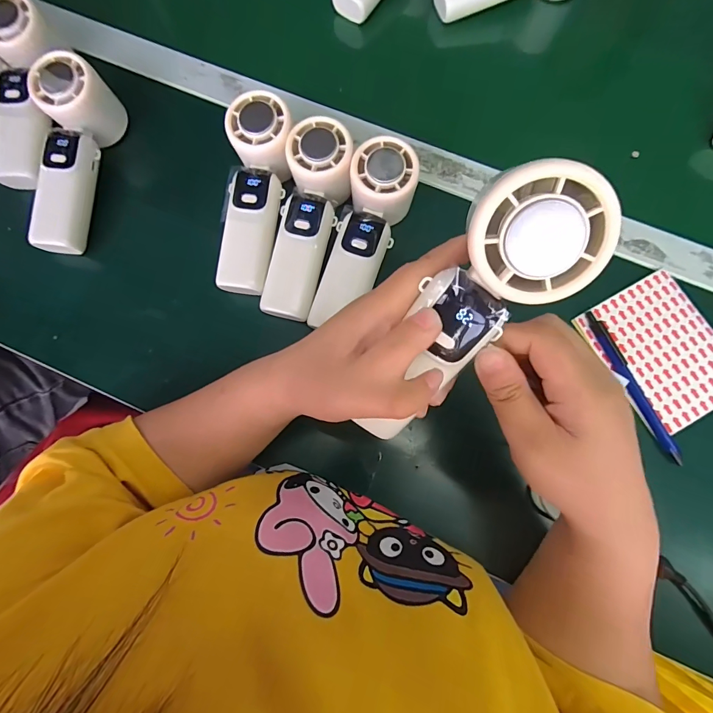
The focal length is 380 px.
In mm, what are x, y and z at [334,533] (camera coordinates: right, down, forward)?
(-13, 104, 223)

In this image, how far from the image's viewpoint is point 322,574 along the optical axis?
0.199 m

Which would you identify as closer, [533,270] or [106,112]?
[533,270]

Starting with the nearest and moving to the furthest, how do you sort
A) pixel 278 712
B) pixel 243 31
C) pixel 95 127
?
pixel 278 712, pixel 95 127, pixel 243 31

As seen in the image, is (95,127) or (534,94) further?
(534,94)

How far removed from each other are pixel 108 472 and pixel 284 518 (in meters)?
0.123

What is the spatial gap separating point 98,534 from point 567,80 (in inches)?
37.16

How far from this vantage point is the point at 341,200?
0.340 metres

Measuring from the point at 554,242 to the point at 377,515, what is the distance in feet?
0.651

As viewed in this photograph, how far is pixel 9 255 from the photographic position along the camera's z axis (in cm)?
36.4

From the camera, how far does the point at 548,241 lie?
15.3 cm

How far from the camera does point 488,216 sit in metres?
0.154

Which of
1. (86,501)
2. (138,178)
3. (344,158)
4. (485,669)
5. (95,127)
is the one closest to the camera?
(485,669)

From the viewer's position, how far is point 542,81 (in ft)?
2.276

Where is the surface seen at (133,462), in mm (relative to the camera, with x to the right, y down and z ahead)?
(-149, 71, 253)

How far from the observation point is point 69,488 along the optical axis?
21.9 centimetres

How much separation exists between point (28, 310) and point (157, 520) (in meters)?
0.260

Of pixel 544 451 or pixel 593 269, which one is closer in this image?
pixel 593 269

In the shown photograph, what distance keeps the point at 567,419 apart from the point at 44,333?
0.410 m

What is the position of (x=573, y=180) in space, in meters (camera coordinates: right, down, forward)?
(0.082, -0.067, 0.143)

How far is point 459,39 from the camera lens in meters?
0.437

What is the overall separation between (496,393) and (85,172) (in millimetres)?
391

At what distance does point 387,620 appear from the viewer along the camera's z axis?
0.192 metres
